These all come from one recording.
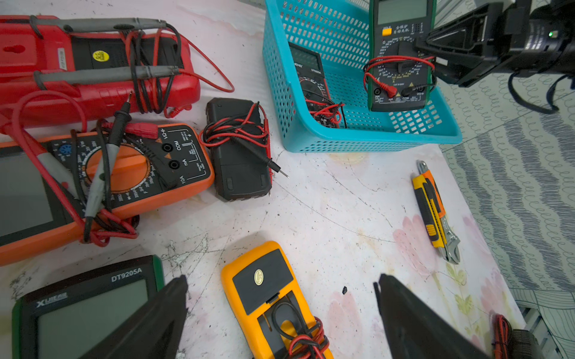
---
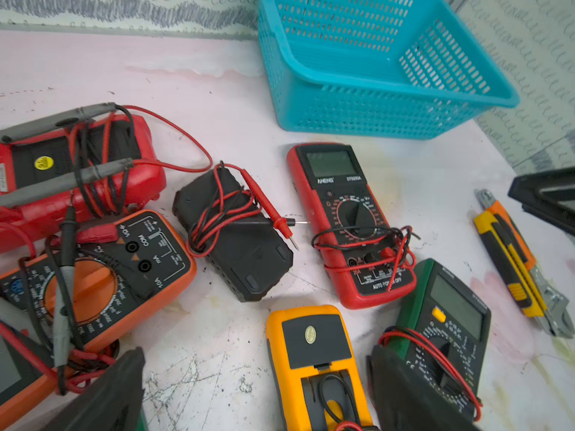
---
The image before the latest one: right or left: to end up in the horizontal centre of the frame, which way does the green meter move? right
